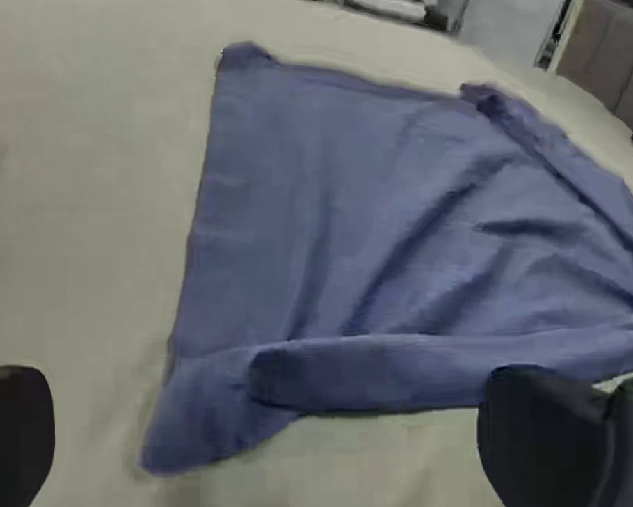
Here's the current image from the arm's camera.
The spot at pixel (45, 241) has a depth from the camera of 18.3 cm.
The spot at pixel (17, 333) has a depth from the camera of 14.5 cm.
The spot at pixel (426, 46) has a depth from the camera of 81.6 cm.
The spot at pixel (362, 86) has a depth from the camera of 44.1 cm.
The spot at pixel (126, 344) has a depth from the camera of 16.4 cm.
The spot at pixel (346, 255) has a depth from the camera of 24.5 cm.
